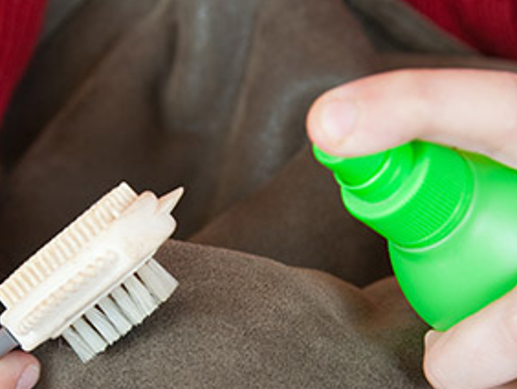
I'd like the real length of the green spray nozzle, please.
0.048 m
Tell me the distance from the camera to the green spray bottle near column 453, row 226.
0.437 m
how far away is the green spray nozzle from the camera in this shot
0.425 m
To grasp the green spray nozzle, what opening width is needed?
0.032 m
